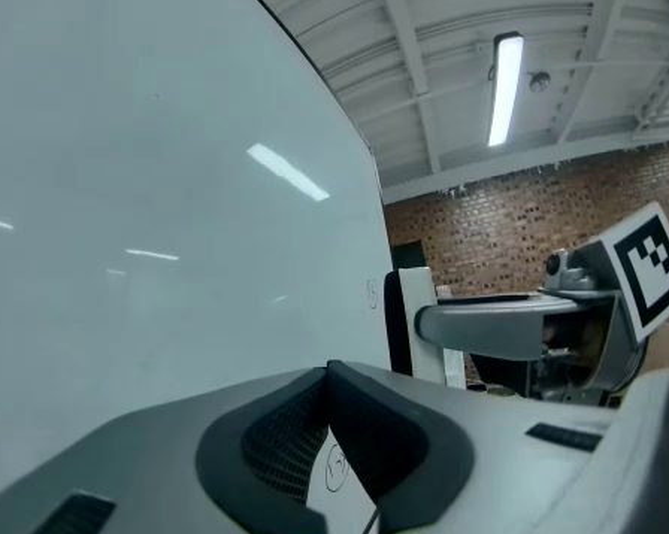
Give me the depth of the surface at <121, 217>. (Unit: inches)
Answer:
The camera is 3.5 in from the surface at <121, 217>.
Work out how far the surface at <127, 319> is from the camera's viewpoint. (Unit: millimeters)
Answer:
Estimated at 85 mm.
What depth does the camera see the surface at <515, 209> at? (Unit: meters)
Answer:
The surface at <515, 209> sits about 1.879 m away.
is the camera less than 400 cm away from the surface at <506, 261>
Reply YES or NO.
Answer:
YES
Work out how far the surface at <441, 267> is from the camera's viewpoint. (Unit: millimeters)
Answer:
Its depth is about 2167 mm.
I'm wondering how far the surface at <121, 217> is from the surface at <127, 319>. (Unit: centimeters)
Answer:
They're about 5.3 cm apart.
